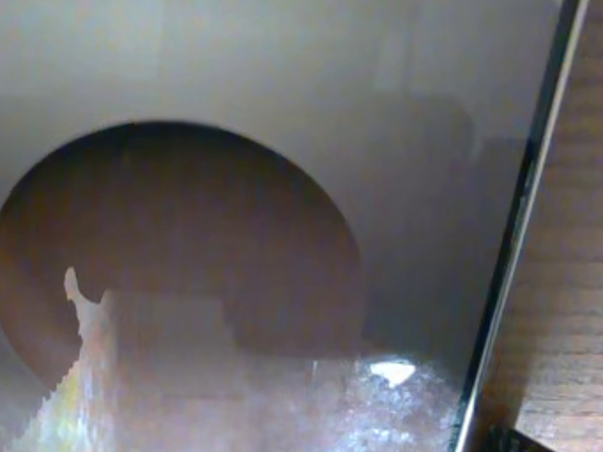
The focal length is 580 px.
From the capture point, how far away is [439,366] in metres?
0.079

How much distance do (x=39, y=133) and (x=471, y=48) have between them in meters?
0.045

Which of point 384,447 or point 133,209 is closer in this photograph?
point 133,209

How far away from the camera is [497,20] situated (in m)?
0.059

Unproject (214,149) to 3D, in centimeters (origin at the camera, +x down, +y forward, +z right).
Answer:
(-0.8, 6.2, -1.0)

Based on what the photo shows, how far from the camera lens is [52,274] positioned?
0.222 ft

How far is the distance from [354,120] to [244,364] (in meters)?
0.036

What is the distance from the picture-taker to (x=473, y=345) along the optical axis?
3.03 inches

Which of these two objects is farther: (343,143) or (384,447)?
(384,447)

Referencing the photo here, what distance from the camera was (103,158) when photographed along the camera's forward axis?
0.061m

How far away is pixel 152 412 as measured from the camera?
0.080m

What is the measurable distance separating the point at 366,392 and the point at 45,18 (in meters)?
0.062

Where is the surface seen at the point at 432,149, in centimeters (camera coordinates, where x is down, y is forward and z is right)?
(-0.8, 6.5, 1.4)

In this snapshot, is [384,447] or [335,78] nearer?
[335,78]

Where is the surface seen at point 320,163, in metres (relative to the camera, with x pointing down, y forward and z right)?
(-0.007, 0.064, 0.002)

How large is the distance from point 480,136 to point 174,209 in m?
0.034

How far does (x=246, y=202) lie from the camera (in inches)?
2.60

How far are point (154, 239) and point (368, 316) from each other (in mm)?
29

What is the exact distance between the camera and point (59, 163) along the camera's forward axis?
0.061 metres

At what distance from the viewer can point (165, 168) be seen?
63 mm
